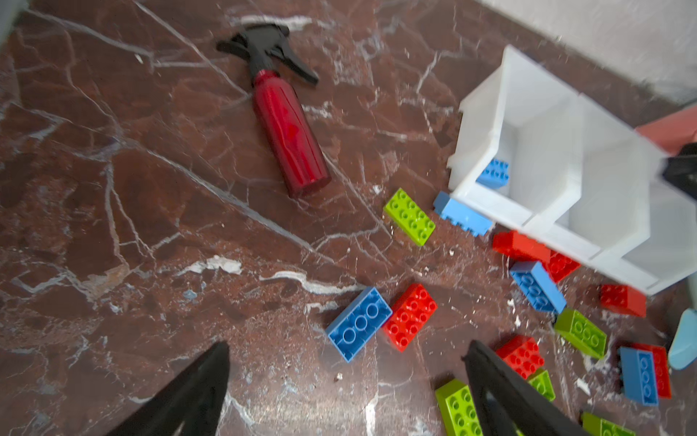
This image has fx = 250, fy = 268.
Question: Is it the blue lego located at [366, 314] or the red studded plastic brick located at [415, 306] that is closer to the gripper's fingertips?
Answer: The blue lego

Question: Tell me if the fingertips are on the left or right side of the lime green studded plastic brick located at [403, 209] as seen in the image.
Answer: Left

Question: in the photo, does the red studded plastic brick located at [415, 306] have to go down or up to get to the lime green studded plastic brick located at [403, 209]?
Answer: Up

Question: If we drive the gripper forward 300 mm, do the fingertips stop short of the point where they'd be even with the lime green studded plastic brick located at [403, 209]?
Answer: Nope

